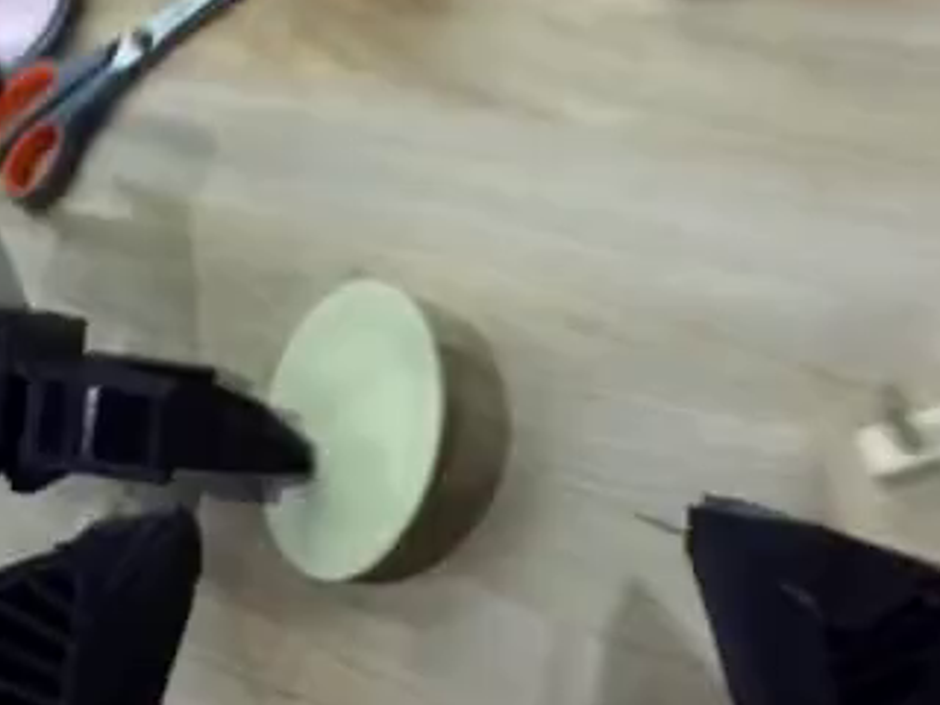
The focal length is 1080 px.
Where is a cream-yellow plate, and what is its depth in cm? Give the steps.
Location: (353, 392)
Edges: (356, 283), (356, 577)
Apparent size = 577 - 283 = 294 px
True size: about 11.3 cm
Distance from the camera = focal length * true size / apparent size = 1080 * 11.3 / 294 = 41.5 cm
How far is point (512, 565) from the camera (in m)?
0.387
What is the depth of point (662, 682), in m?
0.352
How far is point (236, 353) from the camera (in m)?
0.472
